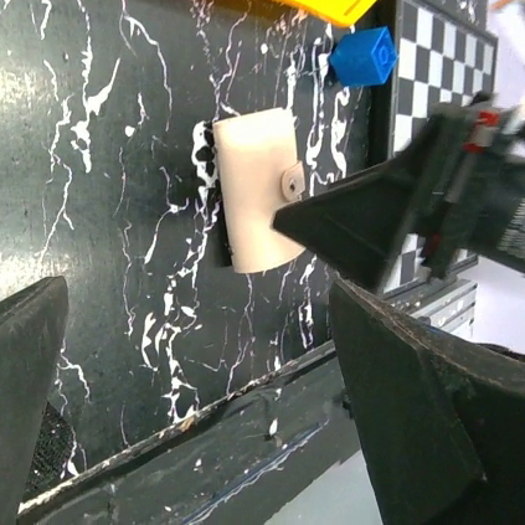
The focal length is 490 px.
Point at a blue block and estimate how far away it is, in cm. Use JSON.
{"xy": [363, 60], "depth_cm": 38.9}
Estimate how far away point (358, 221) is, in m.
0.258
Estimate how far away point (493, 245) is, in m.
0.247
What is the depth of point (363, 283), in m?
0.259
